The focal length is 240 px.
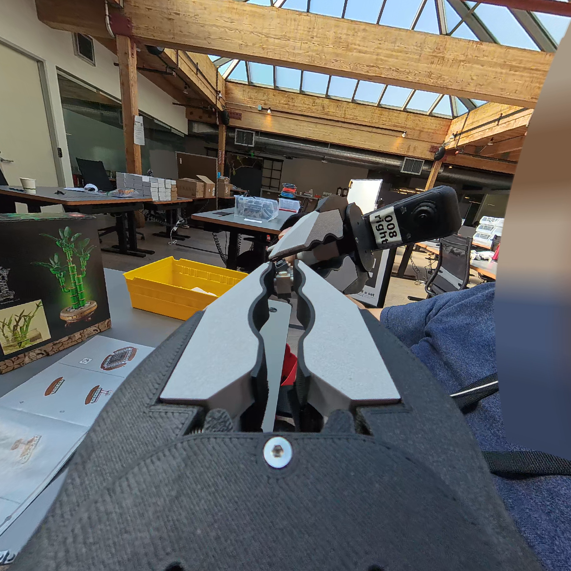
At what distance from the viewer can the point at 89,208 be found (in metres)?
2.166

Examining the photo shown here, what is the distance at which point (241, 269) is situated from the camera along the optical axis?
2131 mm

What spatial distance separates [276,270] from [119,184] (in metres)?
3.774

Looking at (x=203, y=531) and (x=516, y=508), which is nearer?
(x=203, y=531)

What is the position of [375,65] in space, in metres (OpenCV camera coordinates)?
(1.322, -3.231, 3.520)

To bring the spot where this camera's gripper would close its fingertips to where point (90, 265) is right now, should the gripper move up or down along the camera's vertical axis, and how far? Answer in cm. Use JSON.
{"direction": "up", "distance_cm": 2.7}

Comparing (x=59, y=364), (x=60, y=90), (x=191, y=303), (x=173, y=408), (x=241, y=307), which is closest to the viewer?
(x=173, y=408)

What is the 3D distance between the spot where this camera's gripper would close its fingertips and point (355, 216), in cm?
12.8

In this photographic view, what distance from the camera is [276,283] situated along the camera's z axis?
0.139 meters

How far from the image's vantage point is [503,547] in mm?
41

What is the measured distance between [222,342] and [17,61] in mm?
6089

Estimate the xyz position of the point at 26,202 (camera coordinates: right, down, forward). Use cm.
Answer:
(-226.1, -72.7, 209.5)

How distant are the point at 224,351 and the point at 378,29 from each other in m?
5.078

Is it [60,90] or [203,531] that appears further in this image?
[60,90]

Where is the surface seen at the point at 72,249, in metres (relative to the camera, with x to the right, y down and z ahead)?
(-0.414, -0.071, 0.465)

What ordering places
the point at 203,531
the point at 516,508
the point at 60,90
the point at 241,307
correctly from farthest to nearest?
1. the point at 60,90
2. the point at 516,508
3. the point at 241,307
4. the point at 203,531

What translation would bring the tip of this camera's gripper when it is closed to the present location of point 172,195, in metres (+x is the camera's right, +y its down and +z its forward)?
(-1.665, -1.305, 3.373)

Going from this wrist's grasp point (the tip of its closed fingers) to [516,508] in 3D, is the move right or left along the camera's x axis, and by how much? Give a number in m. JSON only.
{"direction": "right", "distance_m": 0.159}

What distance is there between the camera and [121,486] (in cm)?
4.5

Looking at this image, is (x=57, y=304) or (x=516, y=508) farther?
(x=57, y=304)

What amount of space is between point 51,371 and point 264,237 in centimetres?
164.3

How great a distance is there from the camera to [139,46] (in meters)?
4.272

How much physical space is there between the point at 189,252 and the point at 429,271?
4.145 metres

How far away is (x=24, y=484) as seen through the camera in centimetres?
28.8

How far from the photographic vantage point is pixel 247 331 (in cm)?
8.6

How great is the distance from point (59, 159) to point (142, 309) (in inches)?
217.80

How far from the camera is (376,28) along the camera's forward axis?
3.369 metres
